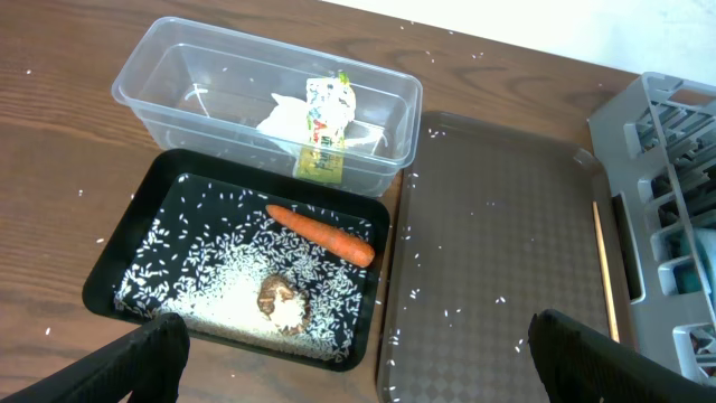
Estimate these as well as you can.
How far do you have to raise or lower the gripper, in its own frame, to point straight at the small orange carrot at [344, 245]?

Down by 14.8 cm

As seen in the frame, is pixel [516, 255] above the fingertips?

Yes

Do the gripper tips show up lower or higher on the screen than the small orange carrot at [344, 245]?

Lower

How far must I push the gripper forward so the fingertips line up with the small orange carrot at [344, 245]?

27.0 cm

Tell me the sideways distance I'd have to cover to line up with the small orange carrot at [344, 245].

Left by 1.9 cm

